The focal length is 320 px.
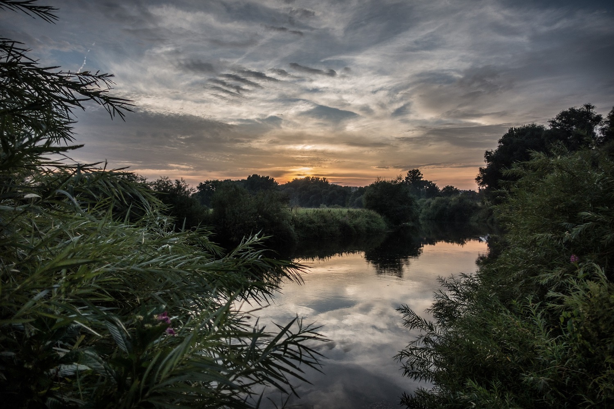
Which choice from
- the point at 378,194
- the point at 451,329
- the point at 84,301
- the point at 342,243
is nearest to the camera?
the point at 84,301

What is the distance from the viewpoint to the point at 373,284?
1263 centimetres

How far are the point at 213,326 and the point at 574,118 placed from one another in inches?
1339

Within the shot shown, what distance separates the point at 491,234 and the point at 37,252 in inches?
315

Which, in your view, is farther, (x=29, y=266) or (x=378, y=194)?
(x=378, y=194)

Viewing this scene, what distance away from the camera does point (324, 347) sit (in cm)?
732

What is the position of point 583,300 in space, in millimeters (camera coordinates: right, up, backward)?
(2191, -759, -2566)

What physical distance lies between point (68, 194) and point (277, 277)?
152 cm

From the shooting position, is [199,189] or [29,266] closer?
[29,266]

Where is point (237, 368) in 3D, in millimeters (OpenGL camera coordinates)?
(-265, -629, -1241)

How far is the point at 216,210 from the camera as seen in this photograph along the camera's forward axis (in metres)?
23.4

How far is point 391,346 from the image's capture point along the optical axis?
7.22 m

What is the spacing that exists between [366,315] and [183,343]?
8.78 meters

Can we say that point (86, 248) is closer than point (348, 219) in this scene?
Yes

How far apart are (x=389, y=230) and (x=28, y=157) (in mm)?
41358

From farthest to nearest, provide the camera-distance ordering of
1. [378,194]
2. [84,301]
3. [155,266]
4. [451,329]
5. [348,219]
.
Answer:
[378,194]
[348,219]
[451,329]
[155,266]
[84,301]

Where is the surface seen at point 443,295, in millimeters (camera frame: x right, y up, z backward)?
(2654, -1766, -6289)

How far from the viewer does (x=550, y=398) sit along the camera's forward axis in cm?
252

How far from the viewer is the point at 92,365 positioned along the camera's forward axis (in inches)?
43.9

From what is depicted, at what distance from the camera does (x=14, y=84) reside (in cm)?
203

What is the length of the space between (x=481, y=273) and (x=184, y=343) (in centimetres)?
641

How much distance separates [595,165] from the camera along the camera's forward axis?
4707 millimetres

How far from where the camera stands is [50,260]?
1476 mm
